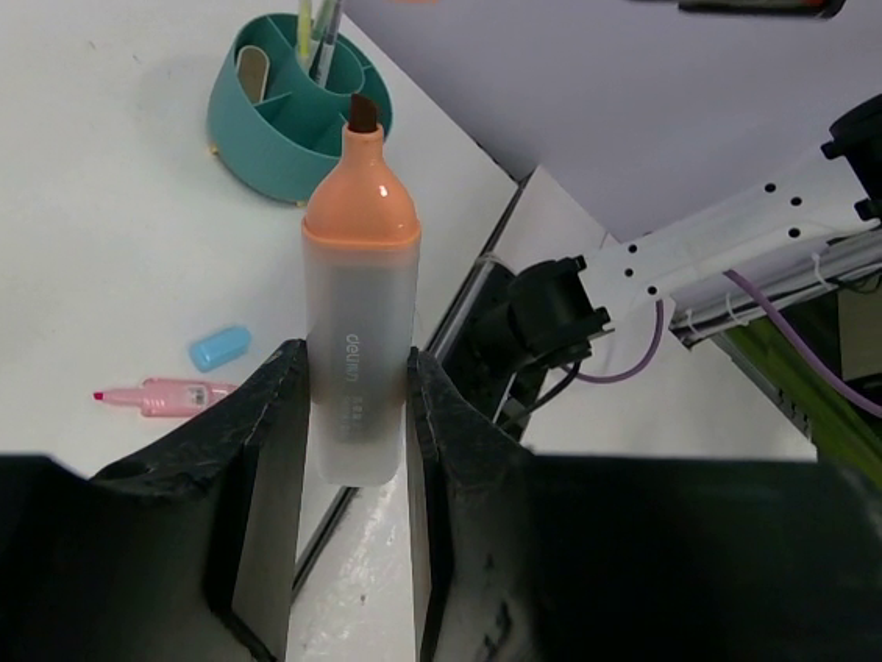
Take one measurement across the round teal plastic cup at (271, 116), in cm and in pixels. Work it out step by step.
Real span ~ 14.7 cm
Endpoints: (220, 159), (355, 47)
Span in the image = sqrt((355 - 220)**2 + (159 - 47)**2) = 175 px
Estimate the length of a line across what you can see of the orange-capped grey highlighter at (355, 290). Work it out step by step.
Real span ~ 2.2 cm
Endpoints: (306, 290), (414, 290)
Span in the image = 414 - 306 = 108 px
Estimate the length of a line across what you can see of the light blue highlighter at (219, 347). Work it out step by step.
Real span ~ 4.7 cm
Endpoints: (193, 360), (249, 334)
Span in the image = sqrt((249 - 193)**2 + (360 - 334)**2) = 62 px
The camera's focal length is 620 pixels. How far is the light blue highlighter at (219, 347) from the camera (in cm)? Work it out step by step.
Depth = focal length * real span / span in the image = 620 * 4.7 / 62 = 47.0 cm
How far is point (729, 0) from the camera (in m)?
0.125
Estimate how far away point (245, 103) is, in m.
0.464
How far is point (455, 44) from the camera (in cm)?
73.3
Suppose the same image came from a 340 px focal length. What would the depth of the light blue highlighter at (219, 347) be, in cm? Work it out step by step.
Depth = focal length * real span / span in the image = 340 * 4.7 / 62 = 25.8 cm
